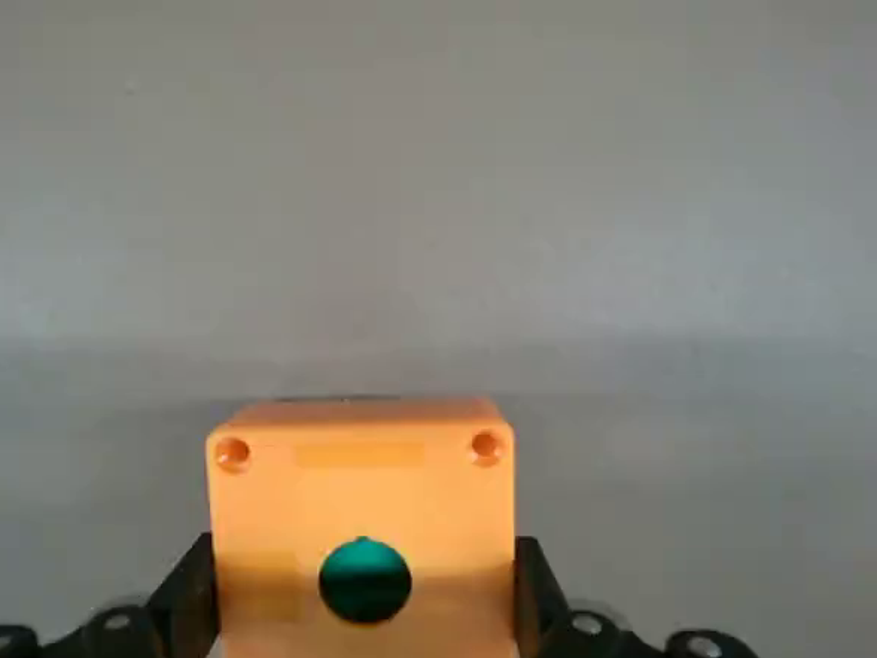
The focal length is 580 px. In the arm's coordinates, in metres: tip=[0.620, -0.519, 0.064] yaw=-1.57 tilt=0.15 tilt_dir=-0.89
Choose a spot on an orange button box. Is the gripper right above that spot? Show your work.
Orange button box: at (362, 536)
Going straight down, the gripper lands at: (372, 552)
Gap right in the picture ≈ -0.004 m
Gap up in the picture ≈ 0.012 m
Picture right, in the arm's axes = (cos(yaw), sin(yaw)) = (cos(-1.57), sin(-1.57)) = (0.001, -1.000)
Picture up, in the arm's axes = (-sin(yaw), cos(yaw)) = (1.000, 0.001)
Move = gap right × picture right + gap up × picture up = -0.004 × (0.001, -1.000) + 0.012 × (1.000, 0.001) = (0.012, 0.004) m
New position = tip + move = (0.620, -0.519) + (0.012, 0.004) = (0.632, -0.515) m
Length of the move = √(0.012² + 0.004²) = 0.013 m
Lined up (within 0.02 m)? 0.013 < 0.02, so yes
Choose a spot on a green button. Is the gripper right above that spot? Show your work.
Green button: at (365, 579)
Going straight down, the gripper lands at: (372, 552)
Gap right in the picture ≈ -0.003 m
Gap up in the picture ≈ 0.000 m
Picture right, in the arm's axes = (cos(yaw), sin(yaw)) = (cos(-1.57), sin(-1.57)) = (0.001, -1.000)
Picture up, in the arm's axes = (-sin(yaw), cos(yaw)) = (1.000, 0.001)
Move = gap right × picture right + gap up × picture up = -0.003 × (0.001, -1.000) + 0.000 × (1.000, 0.001) = (0.000, 0.003) m
New position = tip + move = (0.620, -0.519) + (0.000, 0.003) = (0.620, -0.516) m
Length of the move = √(0.000² + 0.003²) = 0.003 m
Lined up (within 0.02 m)? 0.003 < 0.02, so yes
